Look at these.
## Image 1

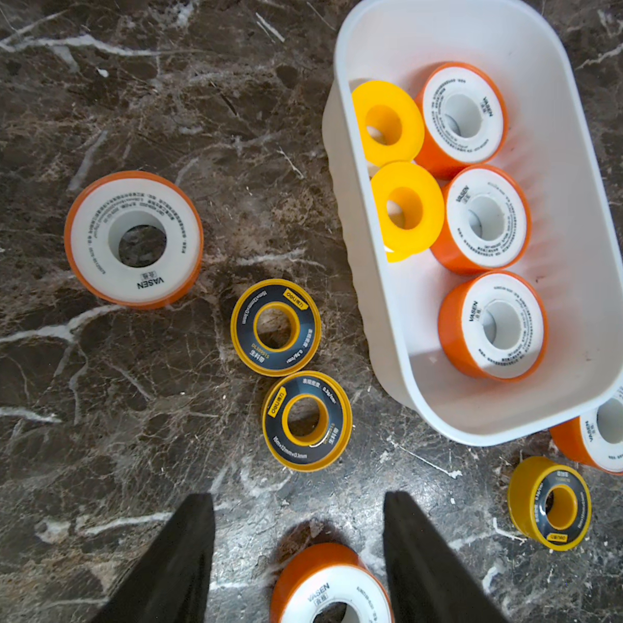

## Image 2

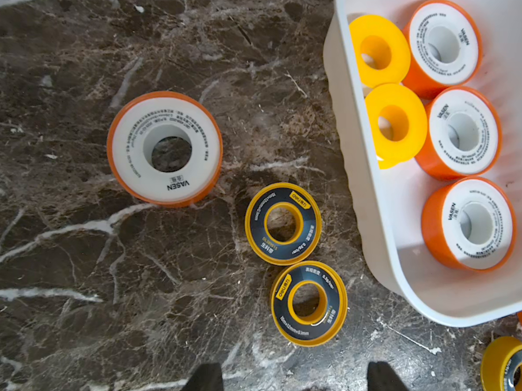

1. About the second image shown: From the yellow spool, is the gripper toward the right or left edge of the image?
left
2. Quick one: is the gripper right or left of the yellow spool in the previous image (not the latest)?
left
